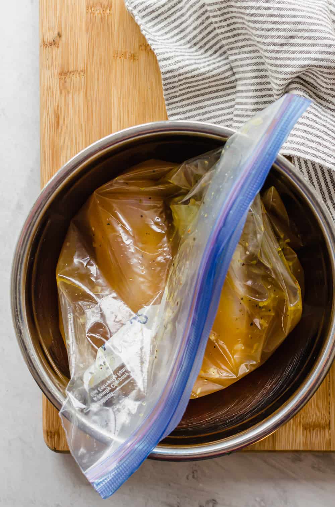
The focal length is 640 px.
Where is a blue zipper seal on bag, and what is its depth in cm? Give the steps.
Pixel: (201, 304)
Edges: (107, 496), (292, 97)
Apparent size = sqrt((292 - 107)**2 + (496 - 97)**2) = 440 px
True size ~ 24.1 cm
Depth = focal length * true size / apparent size = 640 * 24.1 / 440 = 35.1 cm
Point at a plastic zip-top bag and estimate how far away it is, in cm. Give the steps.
Pixel: (169, 298)
Edges: (78, 462), (290, 94)
Apparent size = sqrt((290 - 78)**2 + (462 - 94)**2) = 425 px
True size ~ 26.8 cm
Depth = focal length * true size / apparent size = 640 * 26.8 / 425 = 40.4 cm
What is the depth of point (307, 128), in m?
0.456
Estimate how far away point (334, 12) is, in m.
0.463
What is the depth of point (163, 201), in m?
0.475
